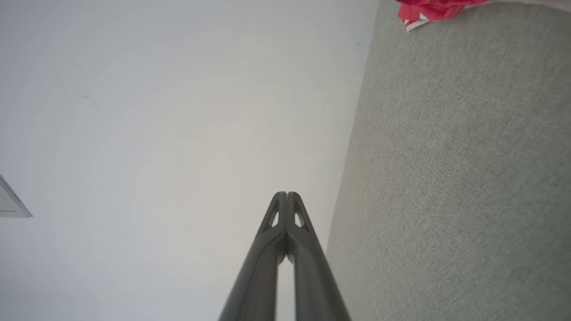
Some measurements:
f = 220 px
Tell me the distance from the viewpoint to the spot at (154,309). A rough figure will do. The depth is 79 cm.
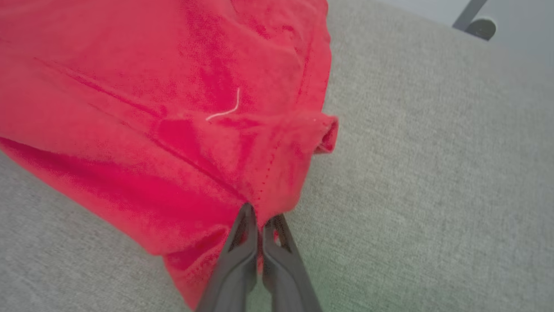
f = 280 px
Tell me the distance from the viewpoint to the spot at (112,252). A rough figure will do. The depth is 13 cm.
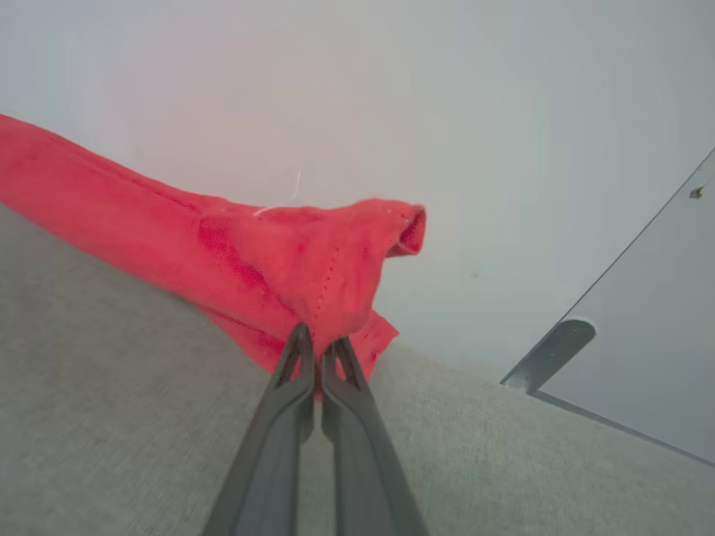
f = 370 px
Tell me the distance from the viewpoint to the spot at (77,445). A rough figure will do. The depth is 17 cm.
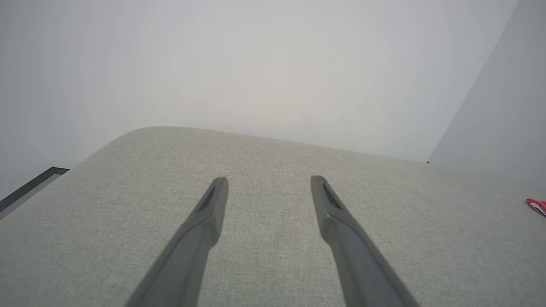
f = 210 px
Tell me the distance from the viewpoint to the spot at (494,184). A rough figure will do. The depth is 36 cm.
